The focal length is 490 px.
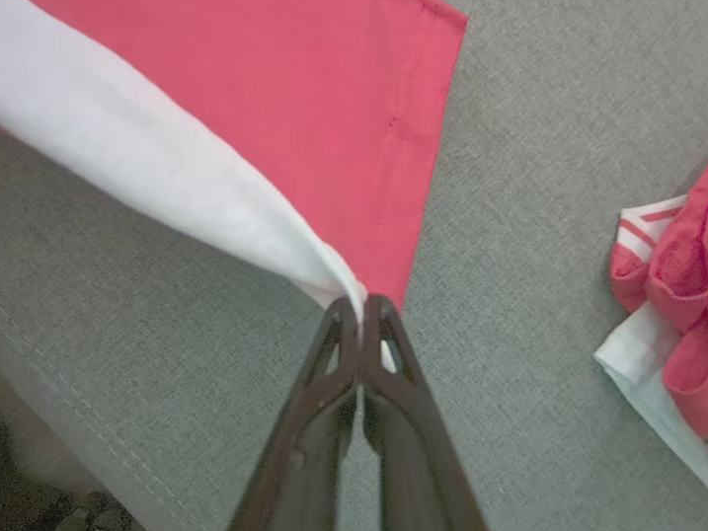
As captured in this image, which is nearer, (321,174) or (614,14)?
(321,174)

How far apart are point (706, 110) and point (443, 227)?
143 millimetres

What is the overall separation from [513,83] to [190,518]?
0.206m

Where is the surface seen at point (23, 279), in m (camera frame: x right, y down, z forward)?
(-0.116, 0.005, 0.170)

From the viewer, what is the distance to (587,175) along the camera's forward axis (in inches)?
7.88

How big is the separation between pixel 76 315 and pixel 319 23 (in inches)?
5.30

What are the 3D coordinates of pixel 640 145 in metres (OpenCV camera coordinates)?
(0.123, -0.052, 0.208)

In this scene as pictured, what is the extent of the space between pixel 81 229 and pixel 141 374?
0.056m

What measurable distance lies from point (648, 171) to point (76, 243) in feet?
0.752

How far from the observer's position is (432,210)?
0.187 m

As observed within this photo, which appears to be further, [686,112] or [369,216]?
[686,112]

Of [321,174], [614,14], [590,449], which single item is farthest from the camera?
[614,14]

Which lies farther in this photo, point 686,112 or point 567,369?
point 686,112

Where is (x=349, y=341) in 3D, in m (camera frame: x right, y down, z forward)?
(-0.001, 0.014, 0.090)

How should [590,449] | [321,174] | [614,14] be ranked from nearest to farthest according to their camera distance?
[321,174] < [590,449] < [614,14]

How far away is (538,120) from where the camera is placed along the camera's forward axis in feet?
0.653

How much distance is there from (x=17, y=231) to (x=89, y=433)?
7.6 centimetres

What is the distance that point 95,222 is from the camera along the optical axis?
0.172 meters

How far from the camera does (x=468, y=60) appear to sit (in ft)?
0.643

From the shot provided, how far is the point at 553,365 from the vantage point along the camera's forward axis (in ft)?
0.620

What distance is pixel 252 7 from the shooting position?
17.1 cm

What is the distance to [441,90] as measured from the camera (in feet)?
0.603

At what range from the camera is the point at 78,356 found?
0.554ft
